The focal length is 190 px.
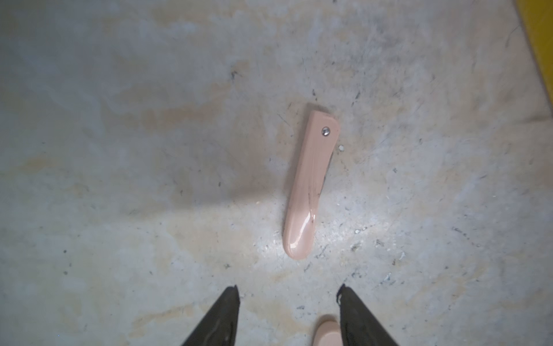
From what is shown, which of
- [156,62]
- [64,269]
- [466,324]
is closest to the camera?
[156,62]

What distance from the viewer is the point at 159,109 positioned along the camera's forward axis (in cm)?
12.2

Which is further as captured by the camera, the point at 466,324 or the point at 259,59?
the point at 466,324

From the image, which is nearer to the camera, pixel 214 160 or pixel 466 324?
pixel 214 160

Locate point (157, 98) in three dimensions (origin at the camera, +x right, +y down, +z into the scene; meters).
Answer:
(-0.078, -0.049, 0.120)

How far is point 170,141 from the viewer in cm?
12.7

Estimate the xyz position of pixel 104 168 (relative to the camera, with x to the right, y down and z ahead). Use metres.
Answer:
(-0.117, -0.008, 0.127)

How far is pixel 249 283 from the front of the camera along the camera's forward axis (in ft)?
0.51

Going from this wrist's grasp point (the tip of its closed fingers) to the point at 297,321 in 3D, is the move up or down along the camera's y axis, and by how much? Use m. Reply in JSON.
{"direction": "down", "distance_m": 0.065}

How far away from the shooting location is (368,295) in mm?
170

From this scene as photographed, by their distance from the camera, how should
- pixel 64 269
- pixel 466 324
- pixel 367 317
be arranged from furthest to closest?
pixel 466 324 → pixel 64 269 → pixel 367 317

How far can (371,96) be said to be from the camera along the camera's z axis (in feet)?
0.43

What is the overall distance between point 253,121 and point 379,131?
8.8 centimetres

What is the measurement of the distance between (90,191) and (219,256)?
9.6 cm

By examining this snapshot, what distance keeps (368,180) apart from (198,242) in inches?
5.30

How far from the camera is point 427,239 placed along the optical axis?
0.530 ft

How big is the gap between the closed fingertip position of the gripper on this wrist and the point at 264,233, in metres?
0.06

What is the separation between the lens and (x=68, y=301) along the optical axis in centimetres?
14.7

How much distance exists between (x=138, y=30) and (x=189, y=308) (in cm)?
18.4

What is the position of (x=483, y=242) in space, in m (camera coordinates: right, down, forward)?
(0.175, 0.050, 0.168)

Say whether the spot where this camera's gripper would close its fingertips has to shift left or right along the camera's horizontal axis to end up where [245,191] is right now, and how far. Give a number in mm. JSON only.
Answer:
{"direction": "left", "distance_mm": 26}

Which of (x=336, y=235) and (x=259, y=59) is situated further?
(x=336, y=235)

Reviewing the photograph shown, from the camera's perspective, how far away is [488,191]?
0.510ft

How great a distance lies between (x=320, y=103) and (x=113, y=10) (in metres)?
0.13

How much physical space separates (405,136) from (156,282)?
0.21 m

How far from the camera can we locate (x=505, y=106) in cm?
14.0

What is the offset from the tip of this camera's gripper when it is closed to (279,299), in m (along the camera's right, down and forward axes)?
(-0.002, 0.042, 0.068)
